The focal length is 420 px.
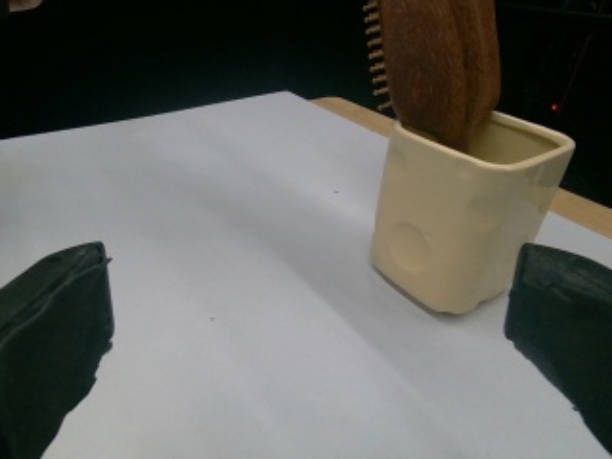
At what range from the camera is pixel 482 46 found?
0.238 meters

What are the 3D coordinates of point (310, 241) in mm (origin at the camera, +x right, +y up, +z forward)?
(3, -10, 338)

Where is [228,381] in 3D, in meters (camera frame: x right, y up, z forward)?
(-0.043, -0.084, 0.225)

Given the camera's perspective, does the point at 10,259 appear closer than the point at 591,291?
No

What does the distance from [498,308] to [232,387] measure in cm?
18.2

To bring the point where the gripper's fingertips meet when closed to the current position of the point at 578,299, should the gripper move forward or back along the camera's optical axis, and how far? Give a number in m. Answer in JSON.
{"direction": "back", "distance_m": 0.038}

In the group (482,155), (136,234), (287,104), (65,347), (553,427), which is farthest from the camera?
(287,104)

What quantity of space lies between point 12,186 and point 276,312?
0.300 metres

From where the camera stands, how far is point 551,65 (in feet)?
5.239

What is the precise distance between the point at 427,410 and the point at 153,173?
1.088 ft

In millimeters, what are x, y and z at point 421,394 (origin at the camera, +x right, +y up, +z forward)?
(61, -89, 228)

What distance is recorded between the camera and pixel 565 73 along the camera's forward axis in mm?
1647

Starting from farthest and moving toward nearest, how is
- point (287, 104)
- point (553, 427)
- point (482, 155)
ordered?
1. point (287, 104)
2. point (482, 155)
3. point (553, 427)

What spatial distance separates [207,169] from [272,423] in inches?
11.43

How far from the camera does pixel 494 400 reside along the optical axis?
229mm

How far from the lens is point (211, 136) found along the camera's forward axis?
500 mm

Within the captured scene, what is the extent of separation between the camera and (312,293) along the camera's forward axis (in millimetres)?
288

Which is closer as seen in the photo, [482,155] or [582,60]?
[482,155]

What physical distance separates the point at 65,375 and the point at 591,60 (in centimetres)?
190.0

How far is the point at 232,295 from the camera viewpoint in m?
0.281

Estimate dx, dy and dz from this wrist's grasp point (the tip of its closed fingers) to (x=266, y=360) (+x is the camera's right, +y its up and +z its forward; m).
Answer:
(-0.022, -0.069, 0.126)

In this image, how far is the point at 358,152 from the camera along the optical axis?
48.8 cm

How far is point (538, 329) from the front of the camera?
0.271 ft

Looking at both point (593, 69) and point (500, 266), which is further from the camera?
point (593, 69)

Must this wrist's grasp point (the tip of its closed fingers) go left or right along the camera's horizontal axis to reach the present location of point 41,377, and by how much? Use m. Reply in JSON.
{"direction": "left", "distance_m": 0.042}

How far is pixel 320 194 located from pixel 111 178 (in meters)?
0.208

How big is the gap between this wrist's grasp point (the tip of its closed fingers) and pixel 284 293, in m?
0.177
